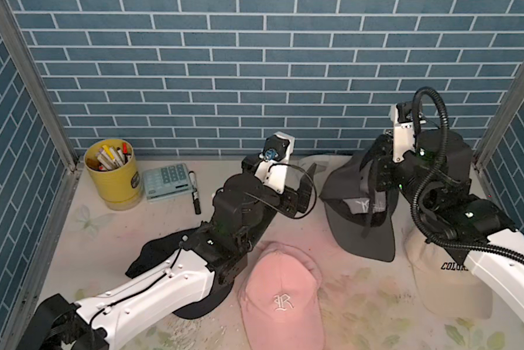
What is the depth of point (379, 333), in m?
0.91
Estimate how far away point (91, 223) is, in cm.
109.5
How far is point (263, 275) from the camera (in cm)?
92.5
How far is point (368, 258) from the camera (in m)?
0.93
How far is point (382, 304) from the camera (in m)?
0.95
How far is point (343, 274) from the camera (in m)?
0.99
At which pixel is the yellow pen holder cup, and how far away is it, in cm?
(114, 173), 100.3 cm
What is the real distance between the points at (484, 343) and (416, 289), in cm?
16.8
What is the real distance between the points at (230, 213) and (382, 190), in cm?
27.1
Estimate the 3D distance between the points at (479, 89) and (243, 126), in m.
0.62
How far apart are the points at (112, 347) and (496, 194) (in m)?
1.13
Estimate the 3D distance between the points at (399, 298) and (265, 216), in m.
0.47
